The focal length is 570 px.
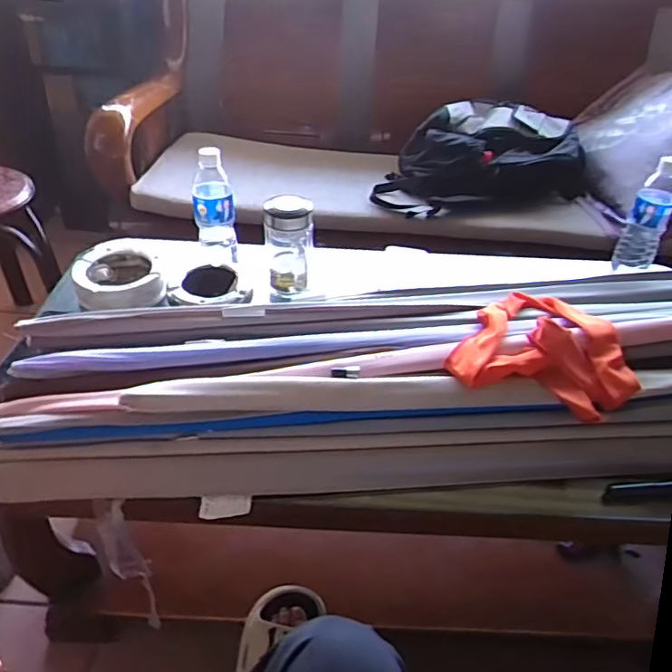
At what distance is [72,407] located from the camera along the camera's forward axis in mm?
656

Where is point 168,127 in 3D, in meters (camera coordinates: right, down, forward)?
(-0.497, -0.618, 1.694)

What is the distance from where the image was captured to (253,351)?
2.481 ft

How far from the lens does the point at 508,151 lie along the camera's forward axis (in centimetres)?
147.6

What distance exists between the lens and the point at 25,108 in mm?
1769

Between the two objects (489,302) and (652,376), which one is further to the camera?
(489,302)

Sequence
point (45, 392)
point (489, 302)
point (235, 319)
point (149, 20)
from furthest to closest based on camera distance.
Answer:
point (149, 20) → point (489, 302) → point (235, 319) → point (45, 392)

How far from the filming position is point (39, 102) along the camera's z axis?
180.3 centimetres

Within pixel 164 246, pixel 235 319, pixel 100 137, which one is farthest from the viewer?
pixel 100 137

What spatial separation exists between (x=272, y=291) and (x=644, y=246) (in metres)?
0.69

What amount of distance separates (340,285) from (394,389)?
3.586 feet

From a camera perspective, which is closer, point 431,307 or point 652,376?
point 652,376

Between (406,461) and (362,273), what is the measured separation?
3.367 ft

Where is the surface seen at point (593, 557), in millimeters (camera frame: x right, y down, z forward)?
(409, 352, 909)

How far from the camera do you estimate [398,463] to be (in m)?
0.71

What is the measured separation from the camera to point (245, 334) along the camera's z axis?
779 millimetres

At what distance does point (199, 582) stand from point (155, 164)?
1.11m

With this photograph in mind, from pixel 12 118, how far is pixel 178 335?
4.632ft

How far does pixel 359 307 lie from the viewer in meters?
0.85

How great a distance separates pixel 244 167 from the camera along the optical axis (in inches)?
61.86

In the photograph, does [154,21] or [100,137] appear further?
[154,21]

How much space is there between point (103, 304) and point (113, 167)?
23.20 inches

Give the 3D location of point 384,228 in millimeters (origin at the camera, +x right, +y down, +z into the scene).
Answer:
(118, -261, 1390)
